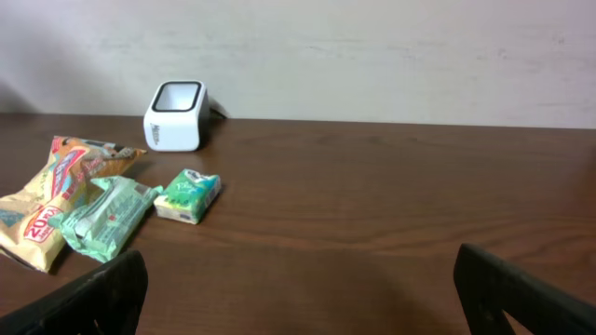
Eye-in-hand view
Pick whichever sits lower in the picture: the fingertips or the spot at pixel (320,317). the spot at pixel (320,317)
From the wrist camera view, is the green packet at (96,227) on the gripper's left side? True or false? true
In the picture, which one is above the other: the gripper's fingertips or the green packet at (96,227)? the green packet at (96,227)
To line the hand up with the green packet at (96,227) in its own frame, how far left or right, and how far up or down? left: 20.0 cm, down: 10.9 cm
